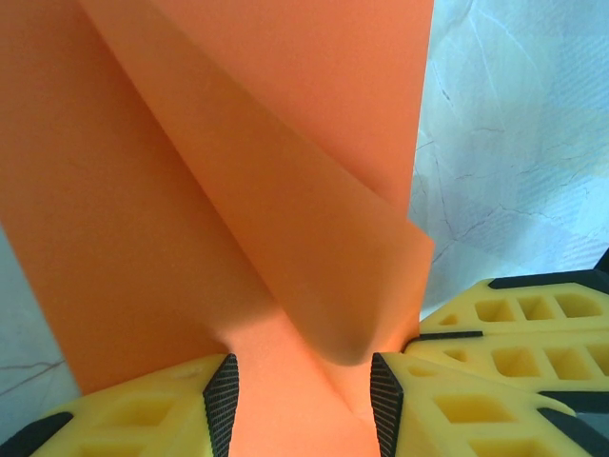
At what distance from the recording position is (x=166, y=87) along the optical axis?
60 mm

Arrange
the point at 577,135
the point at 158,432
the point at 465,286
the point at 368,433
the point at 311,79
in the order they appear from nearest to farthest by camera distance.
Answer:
the point at 158,432 → the point at 311,79 → the point at 368,433 → the point at 465,286 → the point at 577,135

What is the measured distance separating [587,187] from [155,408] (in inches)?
11.42

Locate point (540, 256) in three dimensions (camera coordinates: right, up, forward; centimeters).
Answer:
(15.3, -1.7, 23.4)

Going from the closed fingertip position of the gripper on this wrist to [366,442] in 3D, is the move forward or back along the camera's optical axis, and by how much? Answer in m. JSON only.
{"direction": "forward", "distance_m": 0.062}

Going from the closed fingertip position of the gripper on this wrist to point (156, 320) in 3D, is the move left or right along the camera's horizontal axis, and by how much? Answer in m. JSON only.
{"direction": "left", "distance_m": 0.029}

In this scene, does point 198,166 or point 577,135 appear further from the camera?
point 577,135

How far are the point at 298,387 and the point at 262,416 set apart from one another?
0.013 m

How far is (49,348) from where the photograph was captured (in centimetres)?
6.4

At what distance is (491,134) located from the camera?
0.137 metres

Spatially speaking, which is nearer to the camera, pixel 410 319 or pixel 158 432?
pixel 158 432

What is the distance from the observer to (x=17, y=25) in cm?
4.8

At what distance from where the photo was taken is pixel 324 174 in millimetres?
86

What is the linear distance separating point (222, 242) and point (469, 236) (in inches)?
4.64

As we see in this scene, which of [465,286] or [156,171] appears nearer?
[156,171]

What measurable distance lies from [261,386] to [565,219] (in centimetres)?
23.9

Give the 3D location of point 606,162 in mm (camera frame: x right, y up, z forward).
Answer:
(215, 47, 258)

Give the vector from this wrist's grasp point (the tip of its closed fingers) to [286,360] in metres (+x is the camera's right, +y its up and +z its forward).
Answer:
(-0.004, -0.001, 0.010)

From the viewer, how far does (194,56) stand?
2.42 inches

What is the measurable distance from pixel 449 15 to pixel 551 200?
0.156 meters

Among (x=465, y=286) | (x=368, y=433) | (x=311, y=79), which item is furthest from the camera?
(x=465, y=286)

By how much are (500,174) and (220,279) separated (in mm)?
129

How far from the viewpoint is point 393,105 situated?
9.6 cm

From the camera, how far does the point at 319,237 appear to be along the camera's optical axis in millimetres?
91

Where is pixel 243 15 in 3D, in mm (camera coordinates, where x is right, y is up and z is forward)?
(-10, 37, 64)

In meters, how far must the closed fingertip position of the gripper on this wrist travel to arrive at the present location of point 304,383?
0.021

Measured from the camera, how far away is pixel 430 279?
14.7 centimetres
